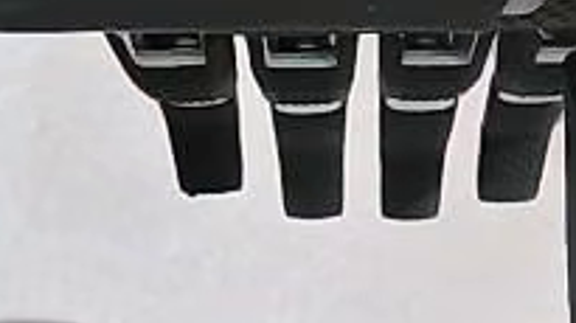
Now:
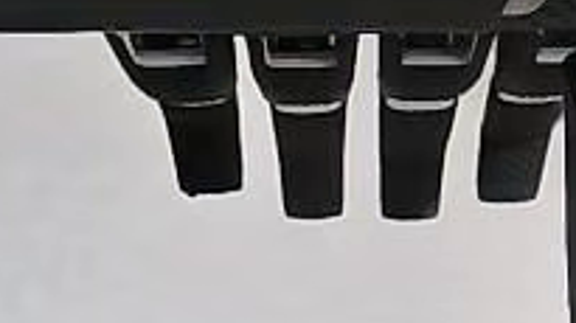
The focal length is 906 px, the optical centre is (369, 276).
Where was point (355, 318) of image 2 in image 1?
out of view
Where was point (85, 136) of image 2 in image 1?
[244, 222]
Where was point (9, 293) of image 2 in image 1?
out of view
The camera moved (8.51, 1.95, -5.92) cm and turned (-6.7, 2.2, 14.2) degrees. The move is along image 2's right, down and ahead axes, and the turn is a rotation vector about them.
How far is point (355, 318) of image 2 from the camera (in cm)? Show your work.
Match in image 1: out of view, so can't triangulate
Estimated depth ≈ 70.9 cm
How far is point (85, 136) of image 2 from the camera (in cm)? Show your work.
Match in image 1: (244, 222)
Lens distortion: small
Corrected for the turn = (244, 222) rotated by (6.7, -2.2, -14.2) degrees = (184, 152)
Shift in x = 184 − 85 = 99 px
Pixels from centre = 184 − 369 = -185 px
Depth = (focal length × move right − pixels from centre × move ahead) ÷ shift = (906 × 8.51 − (-185) × (-5.92)) ÷ 99 = (7710.06 − 1095.2) ÷ 99 = 6614.86 ÷ 99 = 66.8 cm
